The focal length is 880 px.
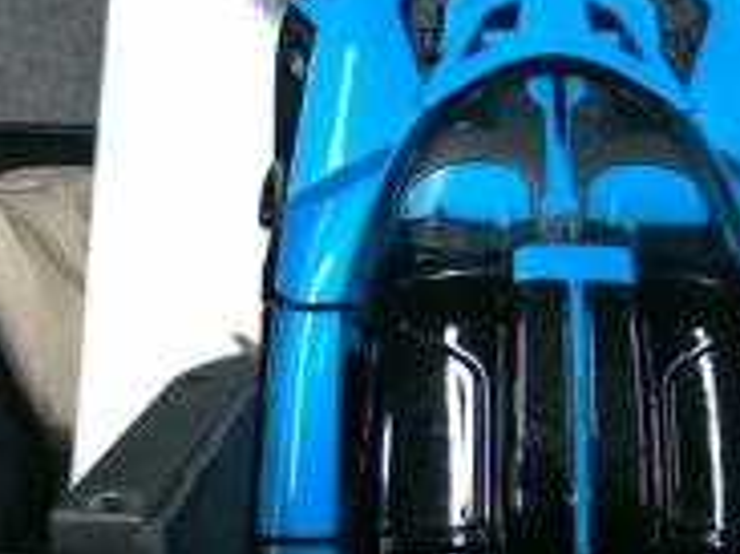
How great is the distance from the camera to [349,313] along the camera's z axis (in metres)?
0.087

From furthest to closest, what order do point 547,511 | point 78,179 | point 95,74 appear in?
point 95,74
point 78,179
point 547,511

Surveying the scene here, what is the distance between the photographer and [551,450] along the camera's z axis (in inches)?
3.03

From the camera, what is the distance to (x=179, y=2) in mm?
379

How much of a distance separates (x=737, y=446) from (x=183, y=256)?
0.286 meters

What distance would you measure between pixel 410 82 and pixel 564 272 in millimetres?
27

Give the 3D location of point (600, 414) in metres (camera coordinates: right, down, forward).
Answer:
(0.021, 0.013, 0.078)

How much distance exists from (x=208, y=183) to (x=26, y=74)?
34.79 inches

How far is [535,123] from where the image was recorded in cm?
9.1

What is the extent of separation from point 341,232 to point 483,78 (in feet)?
0.073

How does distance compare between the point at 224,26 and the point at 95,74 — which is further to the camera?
the point at 95,74

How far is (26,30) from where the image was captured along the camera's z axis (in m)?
1.157

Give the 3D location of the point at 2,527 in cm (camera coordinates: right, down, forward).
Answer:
(-16.0, 11.1, 39.6)

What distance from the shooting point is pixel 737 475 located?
77 mm

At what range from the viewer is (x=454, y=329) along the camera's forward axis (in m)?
0.084

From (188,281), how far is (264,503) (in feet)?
0.866

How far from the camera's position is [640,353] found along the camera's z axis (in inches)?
3.17

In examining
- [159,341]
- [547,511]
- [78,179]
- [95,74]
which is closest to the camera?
[547,511]

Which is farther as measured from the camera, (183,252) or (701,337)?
(183,252)

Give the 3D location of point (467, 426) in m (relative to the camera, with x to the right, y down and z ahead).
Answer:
(0.009, 0.014, 0.080)

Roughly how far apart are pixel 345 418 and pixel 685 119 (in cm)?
4.6

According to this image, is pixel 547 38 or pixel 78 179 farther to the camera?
pixel 78 179

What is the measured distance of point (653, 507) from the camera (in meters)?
0.076
